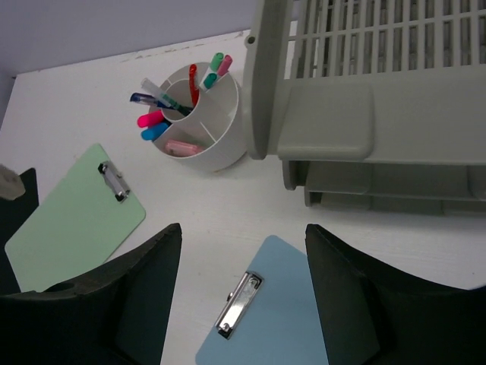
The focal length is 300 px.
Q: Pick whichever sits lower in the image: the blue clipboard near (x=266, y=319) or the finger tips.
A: the blue clipboard near (x=266, y=319)
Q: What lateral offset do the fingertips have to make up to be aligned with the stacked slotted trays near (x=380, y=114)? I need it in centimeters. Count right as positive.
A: 9.1
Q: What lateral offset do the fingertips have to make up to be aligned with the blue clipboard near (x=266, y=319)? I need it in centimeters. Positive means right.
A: 2.9
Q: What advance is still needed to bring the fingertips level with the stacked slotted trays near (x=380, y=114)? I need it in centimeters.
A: 8.3
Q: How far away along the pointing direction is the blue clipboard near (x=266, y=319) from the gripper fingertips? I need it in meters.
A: 0.050
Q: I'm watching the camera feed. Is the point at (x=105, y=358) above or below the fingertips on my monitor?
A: below
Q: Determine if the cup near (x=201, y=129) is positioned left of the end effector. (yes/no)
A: yes
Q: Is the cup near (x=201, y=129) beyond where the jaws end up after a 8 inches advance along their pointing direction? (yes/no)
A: yes
